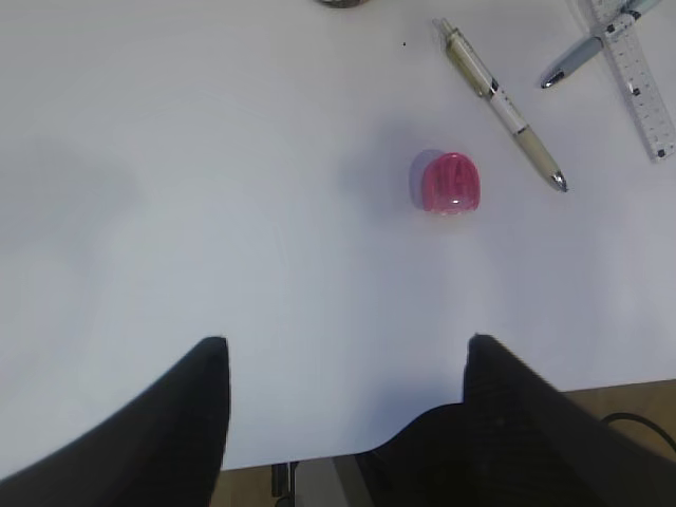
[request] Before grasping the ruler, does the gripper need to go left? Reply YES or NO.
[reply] NO
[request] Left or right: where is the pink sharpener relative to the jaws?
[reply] right
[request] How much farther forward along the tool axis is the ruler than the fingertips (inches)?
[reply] 11.9 inches
